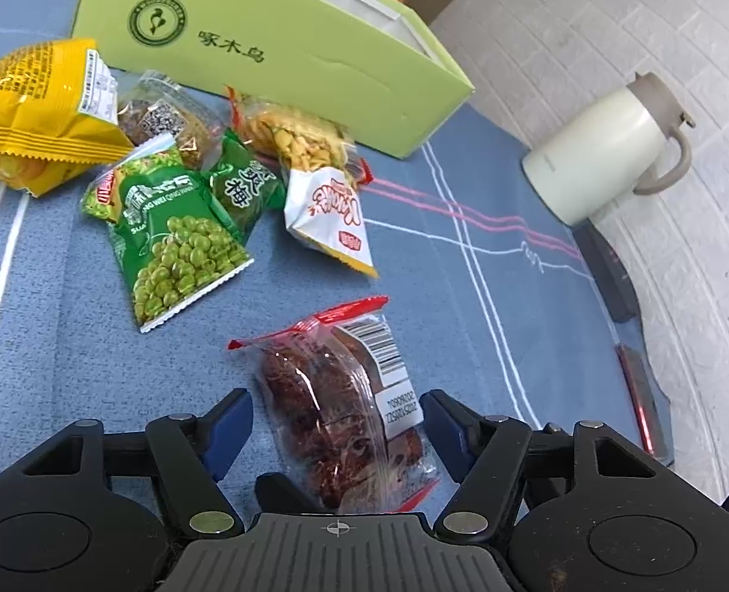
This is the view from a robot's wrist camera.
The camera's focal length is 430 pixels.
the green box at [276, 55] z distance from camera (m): 0.24
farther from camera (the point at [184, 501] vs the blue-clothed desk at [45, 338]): blue-clothed desk at [45, 338]
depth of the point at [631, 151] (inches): 19
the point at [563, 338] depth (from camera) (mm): 390
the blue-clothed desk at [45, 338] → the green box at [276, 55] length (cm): 21
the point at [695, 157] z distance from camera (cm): 49
